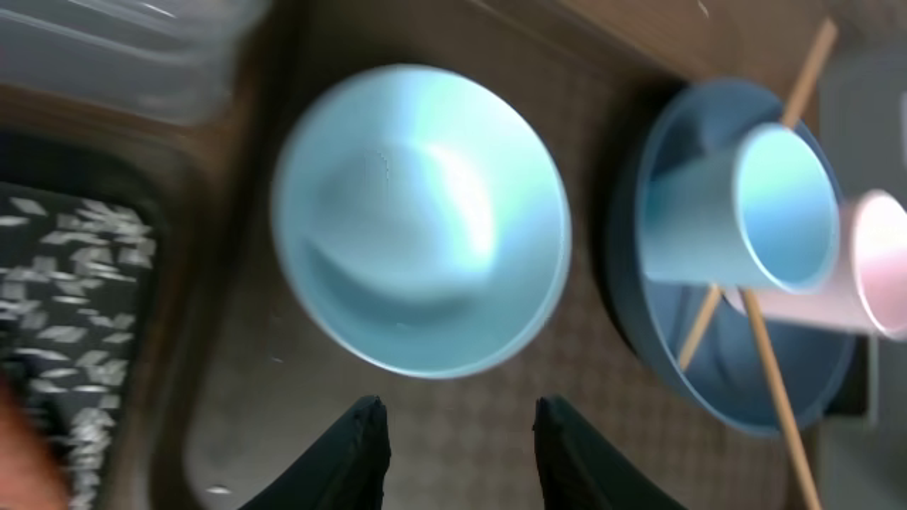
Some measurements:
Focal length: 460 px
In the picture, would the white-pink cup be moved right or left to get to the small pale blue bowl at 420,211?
left
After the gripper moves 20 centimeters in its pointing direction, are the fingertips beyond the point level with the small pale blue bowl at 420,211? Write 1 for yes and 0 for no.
1
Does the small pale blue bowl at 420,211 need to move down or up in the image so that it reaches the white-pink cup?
down
